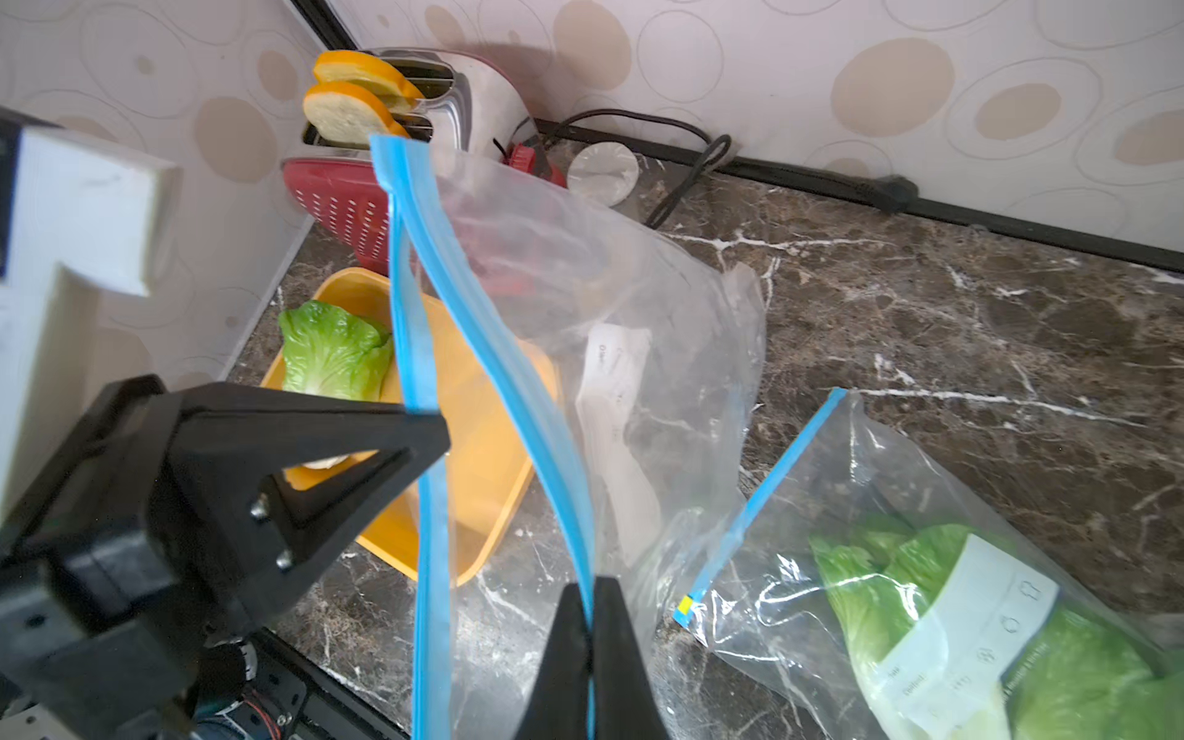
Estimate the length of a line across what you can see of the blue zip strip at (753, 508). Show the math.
Real size ≈ 24.0 cm
Opposite edges: (690, 599), (838, 388)
Apparent size = √((838 − 690)² + (599 − 388)²) = 258 px
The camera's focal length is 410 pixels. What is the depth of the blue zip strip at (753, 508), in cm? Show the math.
Distance from the camera = focal length × real size ÷ apparent size = 410 × 24.0 ÷ 258 = 38.1 cm
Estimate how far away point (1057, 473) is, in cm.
39.3
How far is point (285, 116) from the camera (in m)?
0.639
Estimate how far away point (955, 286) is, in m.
0.454
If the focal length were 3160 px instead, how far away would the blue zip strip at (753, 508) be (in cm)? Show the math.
Distance from the camera = focal length × real size ÷ apparent size = 3160 × 24.0 ÷ 258 = 294.0 cm
